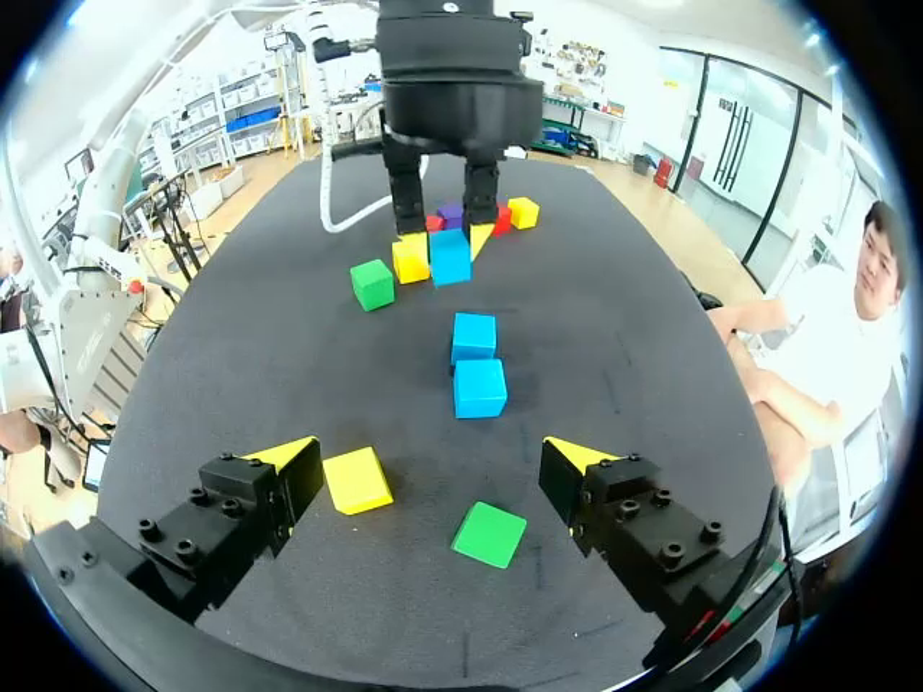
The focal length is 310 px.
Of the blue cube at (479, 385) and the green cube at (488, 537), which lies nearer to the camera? The green cube
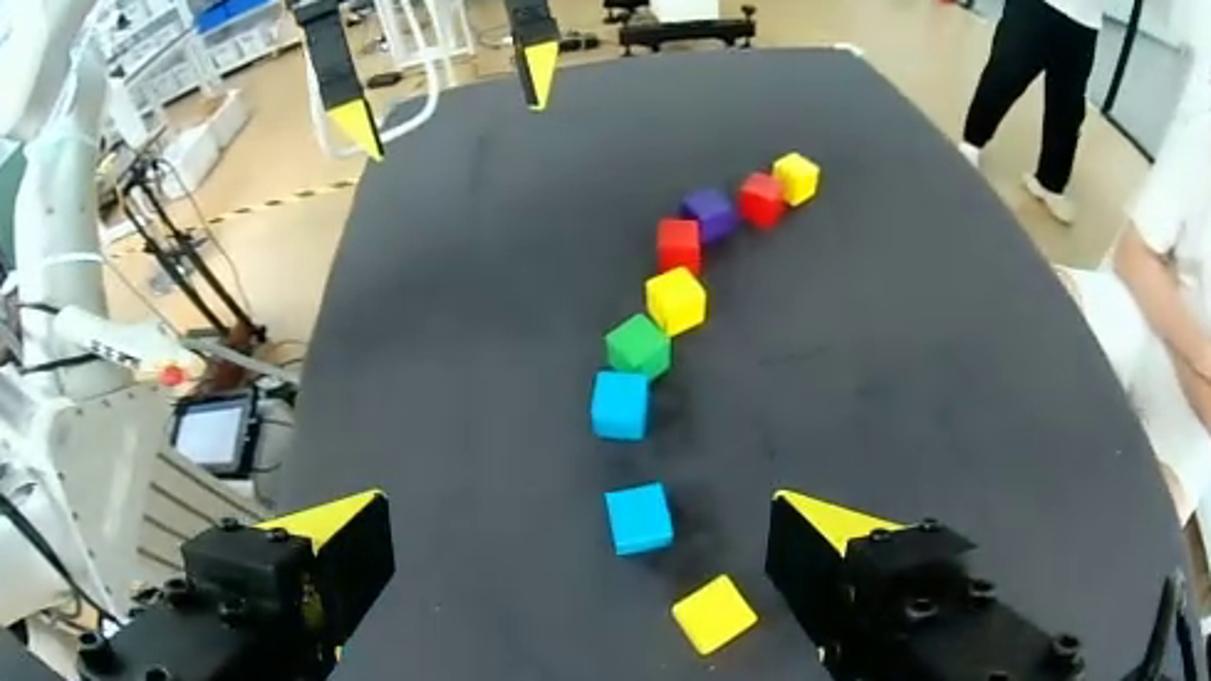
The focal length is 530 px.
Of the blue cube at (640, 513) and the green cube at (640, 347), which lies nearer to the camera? The blue cube
